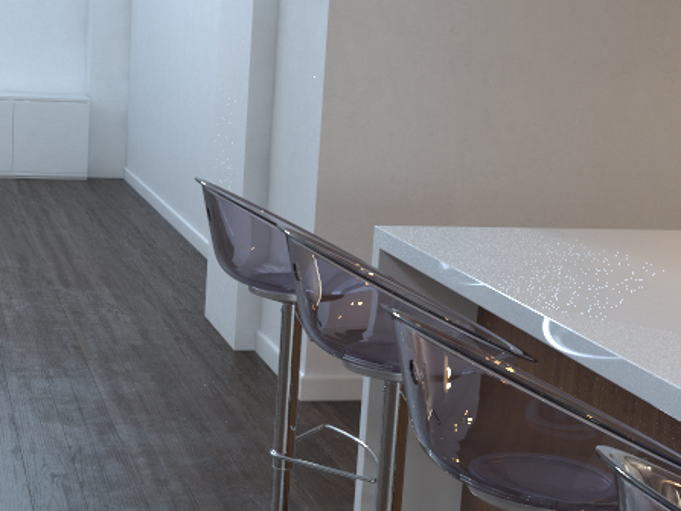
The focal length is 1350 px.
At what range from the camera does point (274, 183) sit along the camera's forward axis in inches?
210

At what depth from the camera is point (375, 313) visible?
90.1 inches

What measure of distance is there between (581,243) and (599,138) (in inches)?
67.4

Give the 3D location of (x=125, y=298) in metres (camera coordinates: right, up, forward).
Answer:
(-1.02, -0.20, 6.35)

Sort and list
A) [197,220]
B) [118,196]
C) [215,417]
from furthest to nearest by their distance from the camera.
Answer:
[118,196]
[197,220]
[215,417]

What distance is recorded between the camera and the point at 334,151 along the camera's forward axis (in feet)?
15.7

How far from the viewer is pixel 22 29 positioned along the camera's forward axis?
10335mm

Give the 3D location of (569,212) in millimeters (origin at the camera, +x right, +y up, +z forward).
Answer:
(834, 158, 5098)

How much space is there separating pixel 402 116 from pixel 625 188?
918mm

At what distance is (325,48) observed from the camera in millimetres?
4707

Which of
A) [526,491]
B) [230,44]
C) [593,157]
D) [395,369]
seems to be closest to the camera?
[526,491]

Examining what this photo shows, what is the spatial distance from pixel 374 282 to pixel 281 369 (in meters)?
0.93

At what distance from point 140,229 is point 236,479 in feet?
14.3

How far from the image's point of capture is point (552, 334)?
2557 millimetres

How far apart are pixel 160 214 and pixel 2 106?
6.35ft

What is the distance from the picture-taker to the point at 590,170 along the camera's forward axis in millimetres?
5090

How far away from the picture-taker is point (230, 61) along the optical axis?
5657 mm

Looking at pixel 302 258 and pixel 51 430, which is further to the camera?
pixel 51 430

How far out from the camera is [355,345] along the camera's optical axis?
234cm

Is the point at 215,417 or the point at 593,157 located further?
the point at 593,157

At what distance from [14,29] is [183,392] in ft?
20.3

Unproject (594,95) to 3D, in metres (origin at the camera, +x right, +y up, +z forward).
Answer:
(0.92, 0.58, 5.04)

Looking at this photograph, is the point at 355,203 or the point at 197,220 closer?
the point at 355,203
